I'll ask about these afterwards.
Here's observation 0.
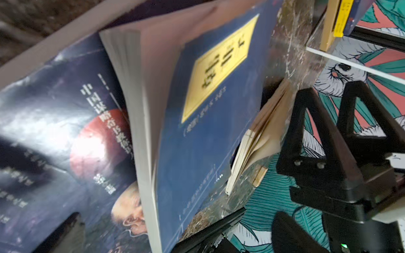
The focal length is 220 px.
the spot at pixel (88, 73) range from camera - 0.08 meters
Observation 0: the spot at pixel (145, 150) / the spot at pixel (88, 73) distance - 0.04 meters
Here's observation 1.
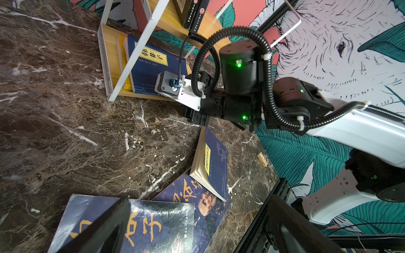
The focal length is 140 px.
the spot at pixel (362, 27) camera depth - 0.56 meters
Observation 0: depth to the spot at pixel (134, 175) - 0.14 meters
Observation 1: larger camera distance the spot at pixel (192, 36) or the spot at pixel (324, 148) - the spot at pixel (324, 148)
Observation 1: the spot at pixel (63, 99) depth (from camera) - 0.27 meters
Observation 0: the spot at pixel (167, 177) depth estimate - 0.11 meters
